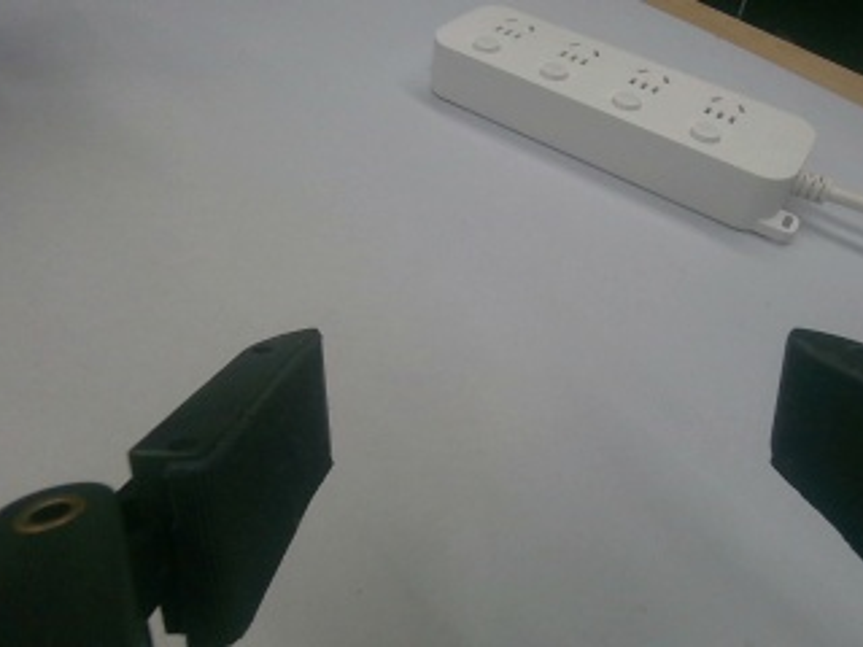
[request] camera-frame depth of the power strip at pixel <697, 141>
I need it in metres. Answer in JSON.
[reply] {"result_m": 0.269}
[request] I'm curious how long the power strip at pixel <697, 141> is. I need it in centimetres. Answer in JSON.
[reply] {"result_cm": 18.8}
